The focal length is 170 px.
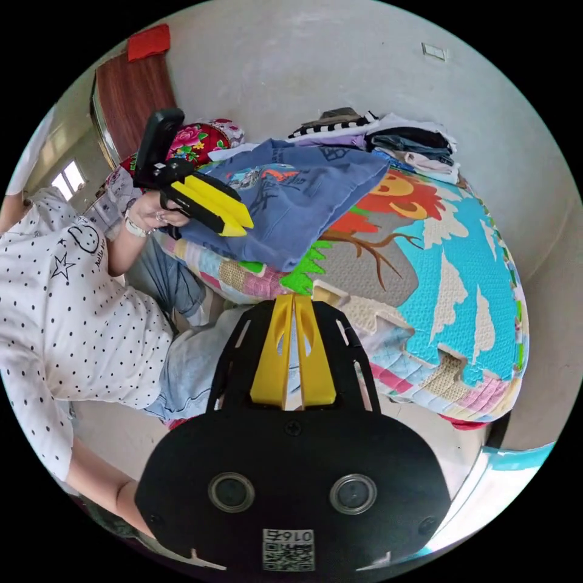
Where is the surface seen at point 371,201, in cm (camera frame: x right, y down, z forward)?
(14.2, -17.2, 26.4)

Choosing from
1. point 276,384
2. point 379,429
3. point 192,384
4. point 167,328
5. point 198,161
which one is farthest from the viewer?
point 198,161

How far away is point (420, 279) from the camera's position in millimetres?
162

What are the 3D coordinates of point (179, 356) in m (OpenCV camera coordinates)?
(-0.237, 0.125, 0.296)

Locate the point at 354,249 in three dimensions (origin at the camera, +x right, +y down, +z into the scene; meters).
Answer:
(0.075, -0.058, 0.199)

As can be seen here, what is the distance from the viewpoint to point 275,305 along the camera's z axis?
0.341 ft

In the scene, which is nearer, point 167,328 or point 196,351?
point 196,351

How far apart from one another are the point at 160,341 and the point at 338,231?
43.0 cm

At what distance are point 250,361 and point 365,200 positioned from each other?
320 millimetres

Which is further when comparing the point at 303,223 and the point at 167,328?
the point at 167,328

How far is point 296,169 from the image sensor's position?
0.39m

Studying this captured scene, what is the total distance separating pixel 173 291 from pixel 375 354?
71.7cm

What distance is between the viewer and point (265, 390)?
2.41 inches

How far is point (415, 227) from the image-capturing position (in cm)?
21.2

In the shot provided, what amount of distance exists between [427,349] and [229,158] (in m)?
0.82

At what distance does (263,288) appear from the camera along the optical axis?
198 millimetres

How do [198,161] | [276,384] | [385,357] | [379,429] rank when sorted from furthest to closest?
1. [198,161]
2. [385,357]
3. [276,384]
4. [379,429]

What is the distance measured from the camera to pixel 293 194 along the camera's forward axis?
0.27m

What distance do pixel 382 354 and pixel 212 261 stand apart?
262mm

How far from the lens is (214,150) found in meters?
0.71

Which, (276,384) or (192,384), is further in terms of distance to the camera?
(192,384)

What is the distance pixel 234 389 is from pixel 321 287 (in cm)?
13.7

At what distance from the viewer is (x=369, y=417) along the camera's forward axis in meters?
0.05
